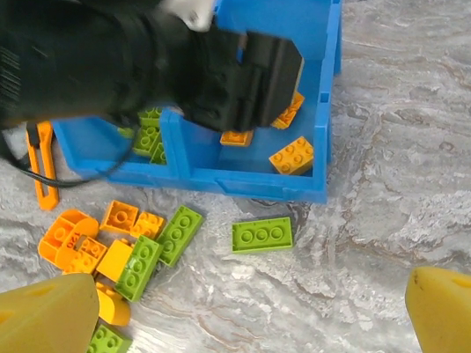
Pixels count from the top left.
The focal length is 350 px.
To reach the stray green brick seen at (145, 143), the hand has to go left.
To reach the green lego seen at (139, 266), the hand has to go left.
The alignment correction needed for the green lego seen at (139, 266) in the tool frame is 12 cm left and 20 cm down.
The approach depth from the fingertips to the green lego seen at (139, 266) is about 22 cm.
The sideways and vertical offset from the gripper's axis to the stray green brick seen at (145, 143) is 13 cm left and 11 cm down.
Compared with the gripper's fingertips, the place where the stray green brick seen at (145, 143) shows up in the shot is higher.
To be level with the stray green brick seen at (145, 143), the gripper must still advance 35 cm.
